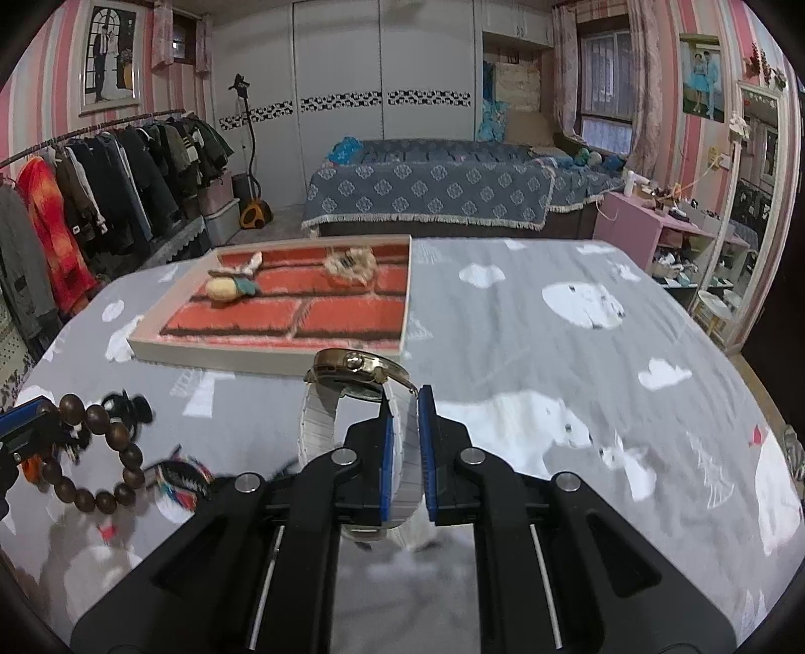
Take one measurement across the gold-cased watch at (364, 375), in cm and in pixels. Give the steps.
Physical span ≈ 4.1 cm
Opposite edges: (313, 365), (414, 385)
Apparent span = √((414 − 313)² + (385 − 365)²) = 103 px
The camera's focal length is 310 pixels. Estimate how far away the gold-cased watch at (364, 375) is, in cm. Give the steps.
Depth = focal length × physical span / apparent span = 310 × 4.1 / 103 = 12.3 cm
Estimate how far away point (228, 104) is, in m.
2.45
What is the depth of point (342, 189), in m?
1.40
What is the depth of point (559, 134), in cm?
265.1
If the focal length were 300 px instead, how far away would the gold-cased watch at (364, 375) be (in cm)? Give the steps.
Depth = focal length × physical span / apparent span = 300 × 4.1 / 103 = 11.9 cm
